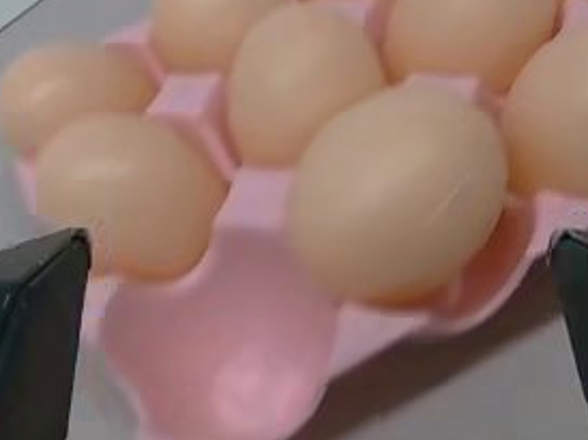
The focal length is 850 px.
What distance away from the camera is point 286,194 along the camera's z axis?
18.1cm

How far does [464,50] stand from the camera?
199 millimetres

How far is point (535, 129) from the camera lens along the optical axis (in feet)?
0.575

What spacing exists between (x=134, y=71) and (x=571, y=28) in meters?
0.109

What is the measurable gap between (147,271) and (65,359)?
9.3 centimetres

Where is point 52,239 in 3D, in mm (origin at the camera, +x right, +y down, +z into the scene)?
(-28, 2, 97)

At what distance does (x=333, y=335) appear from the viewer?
159 millimetres

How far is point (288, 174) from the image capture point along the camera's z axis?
0.185 meters

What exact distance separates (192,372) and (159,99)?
7.2cm

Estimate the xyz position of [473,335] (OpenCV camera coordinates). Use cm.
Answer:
(4.0, 2.6, 19.1)

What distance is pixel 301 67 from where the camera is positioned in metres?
0.192

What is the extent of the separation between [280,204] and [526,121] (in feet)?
0.176

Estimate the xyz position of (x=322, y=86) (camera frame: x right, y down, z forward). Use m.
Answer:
(0.006, -0.030, 0.191)

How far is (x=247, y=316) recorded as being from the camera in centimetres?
18.1

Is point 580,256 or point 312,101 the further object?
point 312,101

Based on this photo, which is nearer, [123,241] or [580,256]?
[580,256]

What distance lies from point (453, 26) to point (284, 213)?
0.062m

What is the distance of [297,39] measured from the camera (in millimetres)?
195

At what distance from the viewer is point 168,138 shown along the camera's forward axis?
0.640 feet

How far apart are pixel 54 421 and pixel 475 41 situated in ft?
0.478
